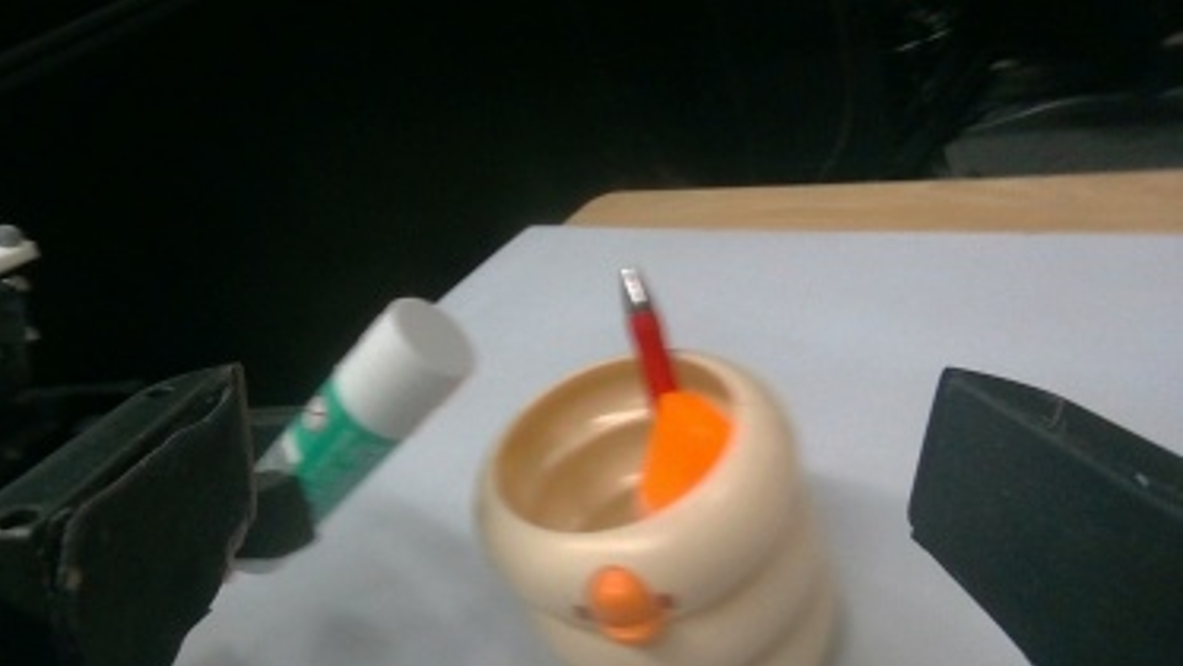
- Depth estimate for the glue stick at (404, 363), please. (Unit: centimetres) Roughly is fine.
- Around 16 cm
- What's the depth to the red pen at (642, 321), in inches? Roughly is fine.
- Around 9 in
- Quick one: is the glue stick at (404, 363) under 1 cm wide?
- No
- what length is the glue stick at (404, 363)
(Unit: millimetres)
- Around 58 mm
